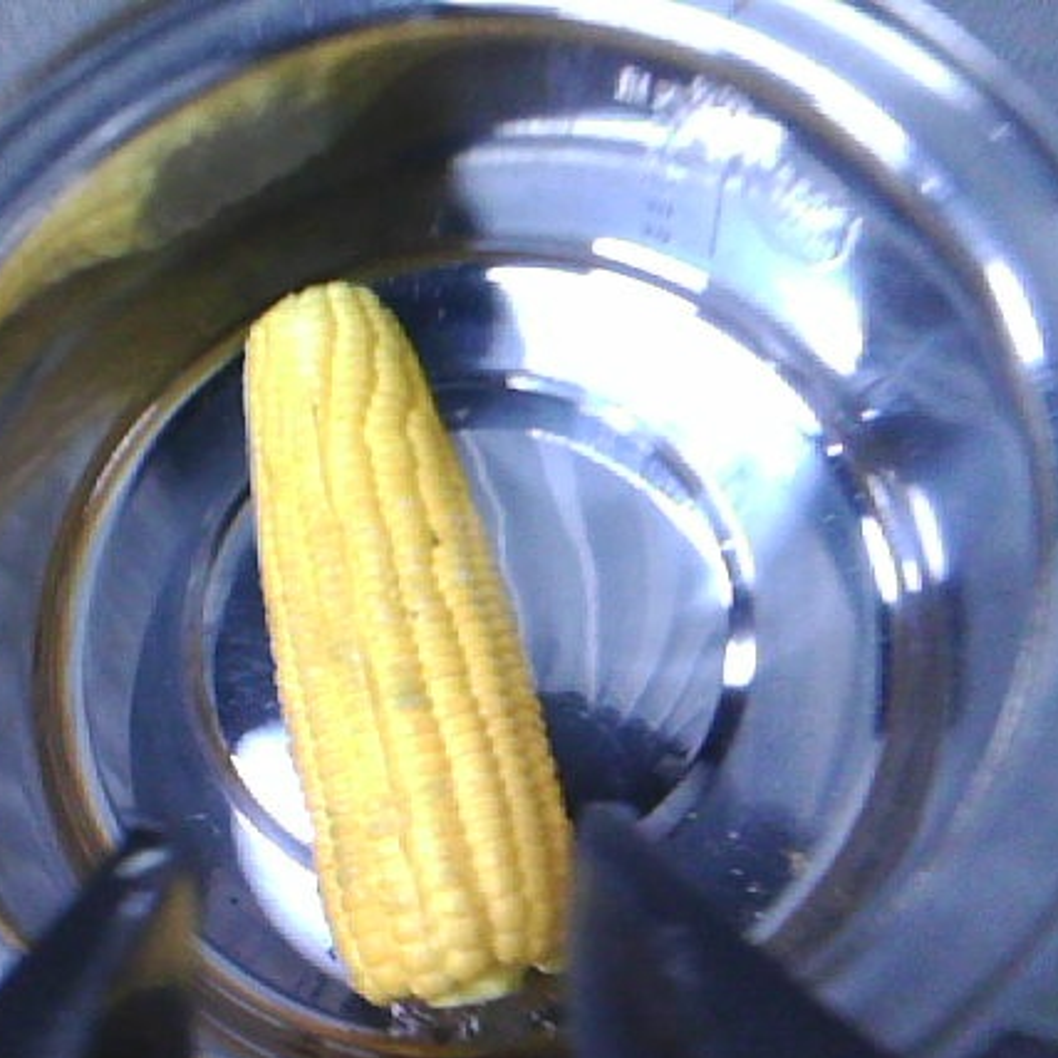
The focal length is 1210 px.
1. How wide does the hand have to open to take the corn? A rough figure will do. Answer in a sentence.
It's about 48 mm across.
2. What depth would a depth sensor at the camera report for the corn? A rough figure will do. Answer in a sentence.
That's 219 mm.
